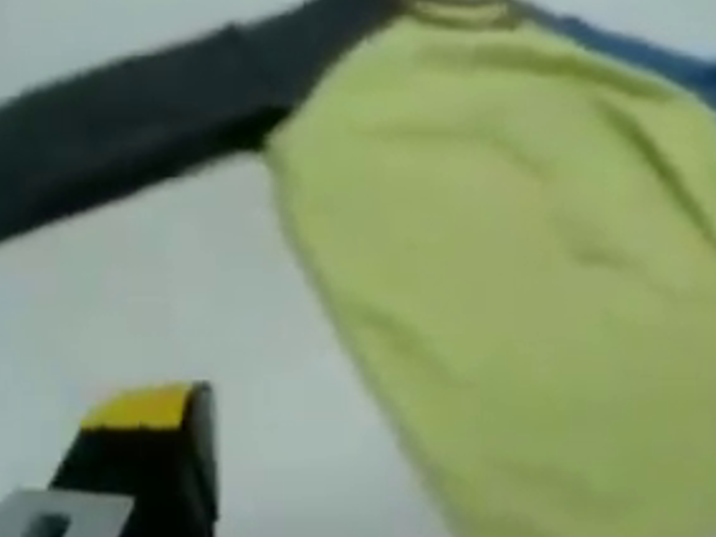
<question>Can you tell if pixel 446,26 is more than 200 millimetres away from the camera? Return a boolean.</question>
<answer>True</answer>
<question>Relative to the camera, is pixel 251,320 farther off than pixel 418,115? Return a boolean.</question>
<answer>False</answer>
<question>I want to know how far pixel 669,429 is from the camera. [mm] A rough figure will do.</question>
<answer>191</answer>
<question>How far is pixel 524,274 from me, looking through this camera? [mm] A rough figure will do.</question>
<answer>238</answer>
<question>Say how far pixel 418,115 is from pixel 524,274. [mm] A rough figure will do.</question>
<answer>121</answer>
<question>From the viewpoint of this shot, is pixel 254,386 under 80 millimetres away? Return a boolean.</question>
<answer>False</answer>
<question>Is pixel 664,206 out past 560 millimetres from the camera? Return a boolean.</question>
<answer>False</answer>
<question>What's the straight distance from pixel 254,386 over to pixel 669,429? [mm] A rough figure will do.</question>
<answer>165</answer>
